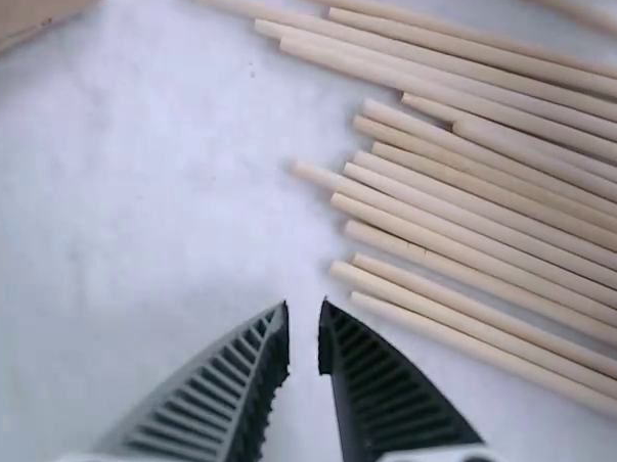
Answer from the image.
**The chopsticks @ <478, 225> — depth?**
Approximately 6.7 in

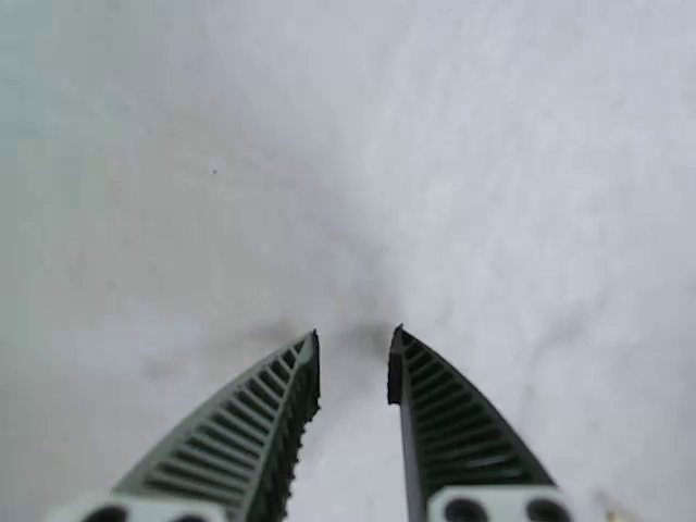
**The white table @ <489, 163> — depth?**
Approximately 4.9 in

